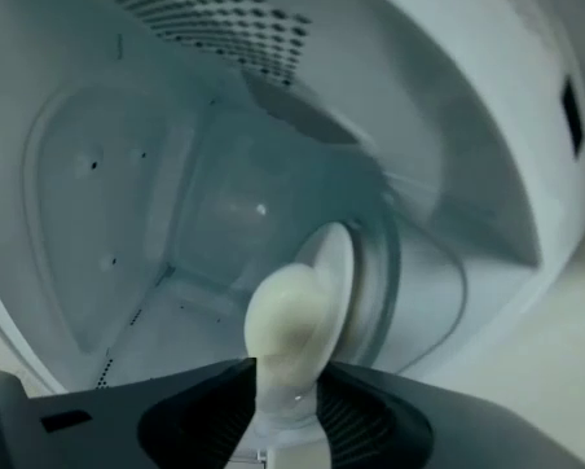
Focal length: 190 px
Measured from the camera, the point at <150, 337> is 20 centimeters away.
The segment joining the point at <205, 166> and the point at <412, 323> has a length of 29 centimeters.
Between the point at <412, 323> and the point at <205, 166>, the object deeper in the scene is the point at <205, 166>.
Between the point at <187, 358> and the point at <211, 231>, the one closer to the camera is the point at <187, 358>.
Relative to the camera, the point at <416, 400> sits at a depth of 5 centimeters.
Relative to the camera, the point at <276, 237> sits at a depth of 30 centimeters.
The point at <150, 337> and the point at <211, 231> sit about 18 centimeters from each other.
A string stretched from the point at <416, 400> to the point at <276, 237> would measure 27 centimeters.
